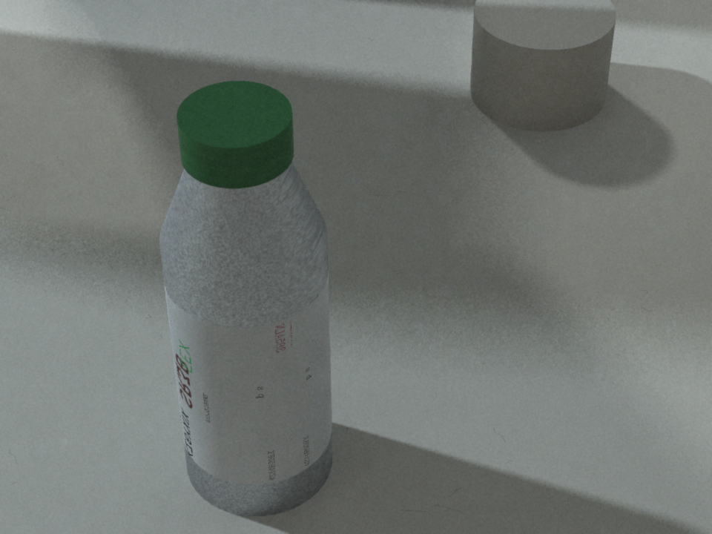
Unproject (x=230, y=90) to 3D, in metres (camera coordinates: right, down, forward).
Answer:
(-0.033, -0.047, 0.395)

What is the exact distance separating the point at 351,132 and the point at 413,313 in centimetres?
11.0

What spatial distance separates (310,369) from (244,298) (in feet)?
0.131

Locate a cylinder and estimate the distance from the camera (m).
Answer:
(541,61), 0.585 m

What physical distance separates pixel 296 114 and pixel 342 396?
0.532 ft

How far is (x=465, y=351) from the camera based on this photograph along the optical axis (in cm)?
51.2

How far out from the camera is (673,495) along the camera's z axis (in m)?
0.463

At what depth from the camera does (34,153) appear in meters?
0.598

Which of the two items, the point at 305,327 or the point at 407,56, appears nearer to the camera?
the point at 305,327

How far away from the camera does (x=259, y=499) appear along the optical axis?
17.82 inches

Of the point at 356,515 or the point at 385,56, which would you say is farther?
the point at 385,56

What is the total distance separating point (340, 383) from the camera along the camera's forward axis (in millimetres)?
500

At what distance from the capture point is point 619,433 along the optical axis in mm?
483

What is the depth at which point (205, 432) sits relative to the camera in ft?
1.441

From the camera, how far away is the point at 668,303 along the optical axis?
529mm

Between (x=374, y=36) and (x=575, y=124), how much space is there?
0.106 metres

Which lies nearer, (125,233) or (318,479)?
(318,479)

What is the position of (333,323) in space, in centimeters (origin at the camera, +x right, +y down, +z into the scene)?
(-0.8, 2.0, 52.2)
